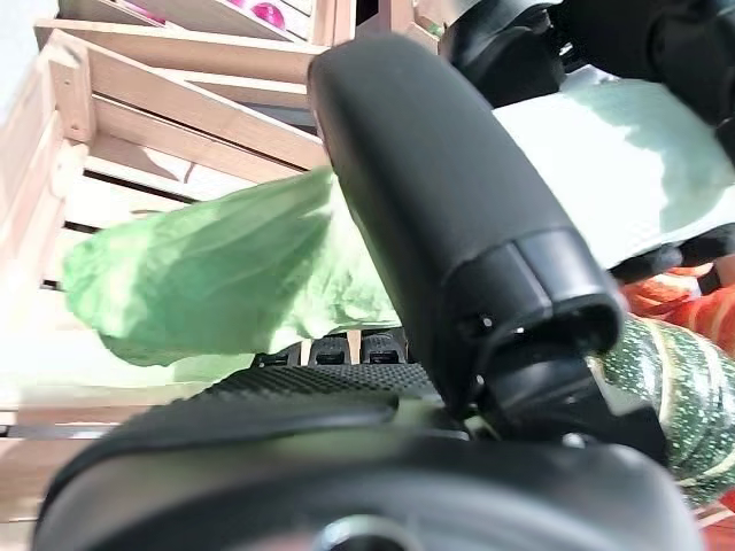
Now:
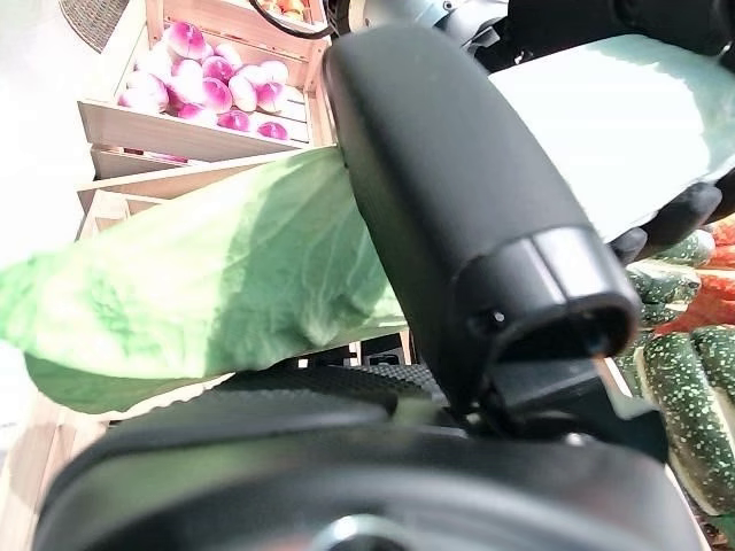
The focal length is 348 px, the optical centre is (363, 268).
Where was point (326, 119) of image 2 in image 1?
[331, 19]
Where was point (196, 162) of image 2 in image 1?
[174, 26]
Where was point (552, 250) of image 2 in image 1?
moved
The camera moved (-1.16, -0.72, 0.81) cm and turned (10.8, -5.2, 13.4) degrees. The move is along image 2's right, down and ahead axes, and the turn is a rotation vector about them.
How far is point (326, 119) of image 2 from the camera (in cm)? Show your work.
Match in image 1: (331, 19)
Lens distortion: small
Corrected for the turn = (331, 19) rotated by (-10.8, 5.2, -13.4) degrees = (321, 117)
Shift in x = 321 - 326 = -5 px, too small to triangulate
Depth by eye ≈ 76.5 cm
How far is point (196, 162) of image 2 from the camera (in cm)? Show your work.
Match in image 1: (174, 26)
Lens distortion: small
Corrected for the turn = (174, 26) rotated by (-10.8, 5.2, -13.4) degrees = (191, 159)
Shift in x = 191 - 196 = -5 px, too small to triangulate
Depth by eye ≈ 51.3 cm
